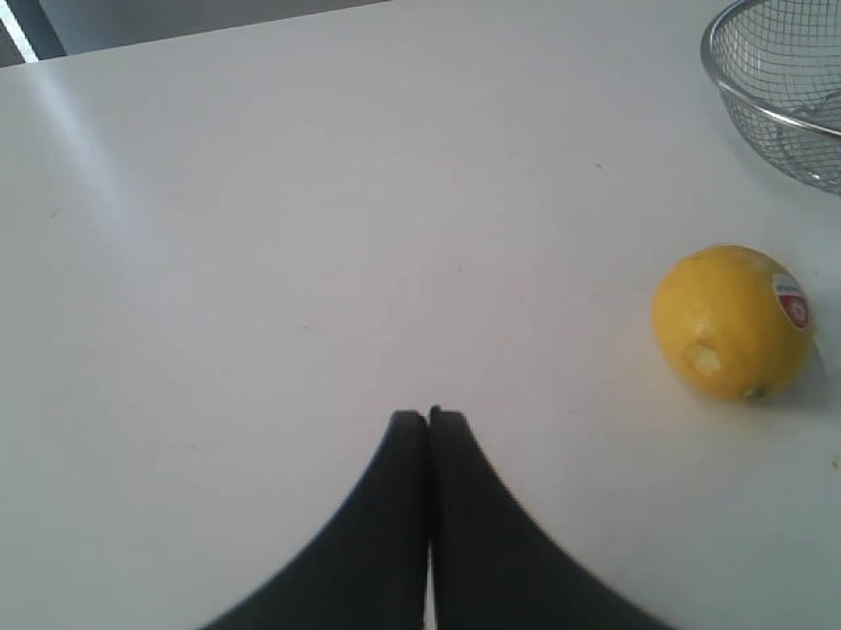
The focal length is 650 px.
### Would the lemon be on the left or right hand side of a person looking over the camera's shoulder?
right

### Splitting the photo into two halves along a vertical line through the gripper, is the lemon missing from the left or right part?
left

### Which way should the wrist camera pan, left or right, to push the basket at 769,51 out of the image soonest?
left

